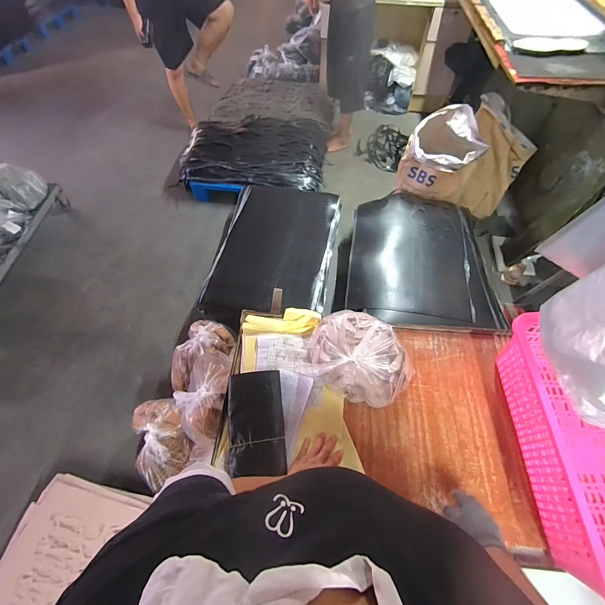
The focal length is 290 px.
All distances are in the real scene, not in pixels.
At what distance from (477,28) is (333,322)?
1857 millimetres

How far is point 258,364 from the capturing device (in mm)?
744

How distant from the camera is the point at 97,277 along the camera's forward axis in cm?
178.5

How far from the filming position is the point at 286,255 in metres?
1.546

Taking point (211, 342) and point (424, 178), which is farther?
point (424, 178)

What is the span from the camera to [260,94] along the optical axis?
7.621 ft

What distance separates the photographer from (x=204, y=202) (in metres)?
2.070

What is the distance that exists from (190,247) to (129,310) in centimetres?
51.5

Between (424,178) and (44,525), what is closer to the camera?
(44,525)

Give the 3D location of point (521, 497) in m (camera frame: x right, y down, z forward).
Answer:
(0.458, 0.408, 0.609)

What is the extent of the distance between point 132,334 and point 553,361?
175.8 centimetres

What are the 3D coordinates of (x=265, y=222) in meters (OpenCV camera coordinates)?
(-0.210, -0.456, 1.659)

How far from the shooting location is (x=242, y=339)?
30.82 inches

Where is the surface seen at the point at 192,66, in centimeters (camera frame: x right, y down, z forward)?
(-80.5, -172.3, 212.8)

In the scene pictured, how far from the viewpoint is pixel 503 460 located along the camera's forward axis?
64.3cm

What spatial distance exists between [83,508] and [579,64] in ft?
8.750

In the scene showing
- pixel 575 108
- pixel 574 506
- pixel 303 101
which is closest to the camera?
pixel 574 506

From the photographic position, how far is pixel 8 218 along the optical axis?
170.1 cm

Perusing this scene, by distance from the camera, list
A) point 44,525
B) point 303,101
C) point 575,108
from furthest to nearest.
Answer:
point 303,101 → point 575,108 → point 44,525

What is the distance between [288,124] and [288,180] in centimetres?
54.1

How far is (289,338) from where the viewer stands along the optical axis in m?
0.775

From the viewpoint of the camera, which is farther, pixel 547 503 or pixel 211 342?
pixel 211 342

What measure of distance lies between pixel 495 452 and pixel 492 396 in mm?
126
